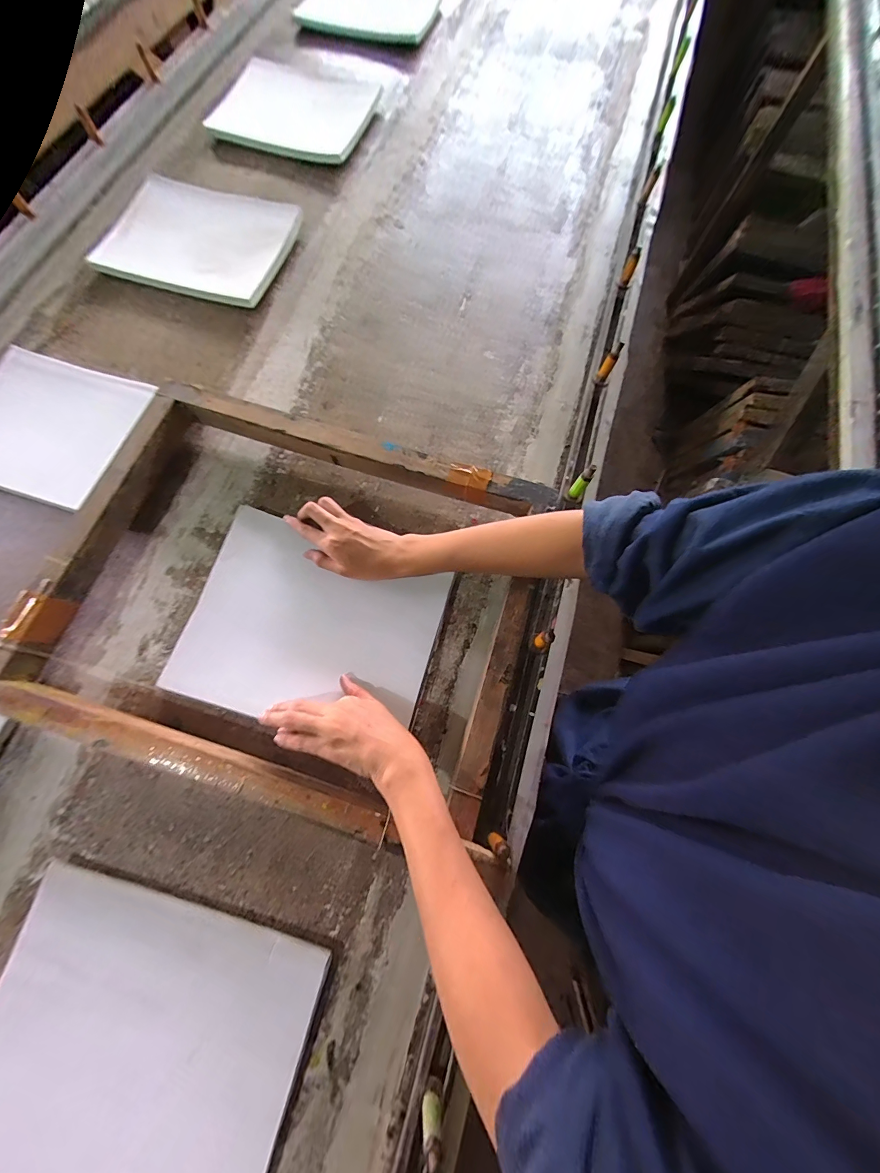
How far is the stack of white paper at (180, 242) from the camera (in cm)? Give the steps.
Edge pixels: (115, 223), (285, 261)
Real size ≈ 26.9 cm
Size in pixels = √((285 - 115)² + (261 - 223)²) = 174 px
Focal length ≈ 390 px
Distance from the camera = focal length × real size / size in pixels = 390 × 26.9 / 174 = 60.3 cm
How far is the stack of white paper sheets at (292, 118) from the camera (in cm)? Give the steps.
Edge pixels: (223, 97), (367, 129)
Real size ≈ 26.6 cm
Size in pixels = √((367 - 223)² + (129 - 97)²) = 148 px
Distance from the camera = focal length × real size / size in pixels = 390 × 26.6 / 148 = 70.1 cm
